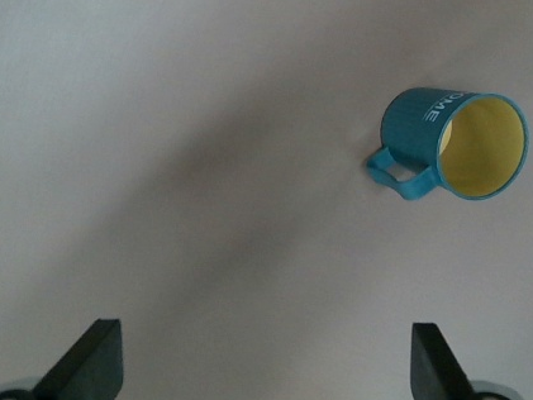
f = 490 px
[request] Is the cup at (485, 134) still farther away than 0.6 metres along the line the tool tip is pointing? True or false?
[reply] False
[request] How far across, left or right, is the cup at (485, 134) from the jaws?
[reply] 0.163 metres to the right
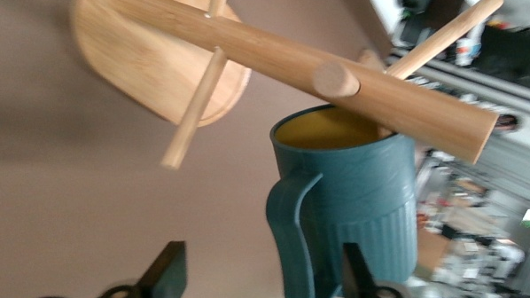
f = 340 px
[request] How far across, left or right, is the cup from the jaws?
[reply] 0.038 metres to the right
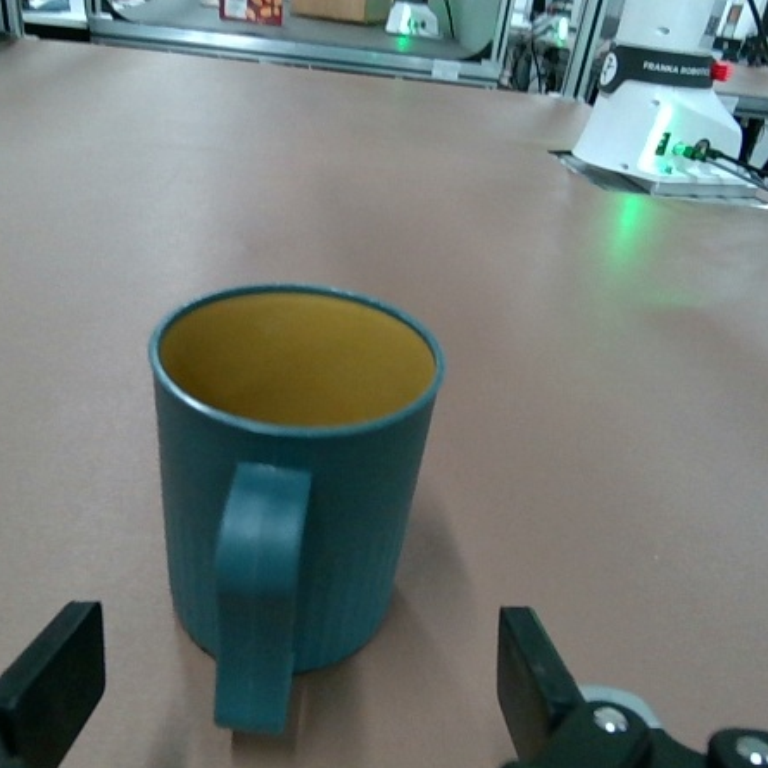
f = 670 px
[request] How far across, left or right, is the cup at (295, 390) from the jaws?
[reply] 0.007 metres to the left
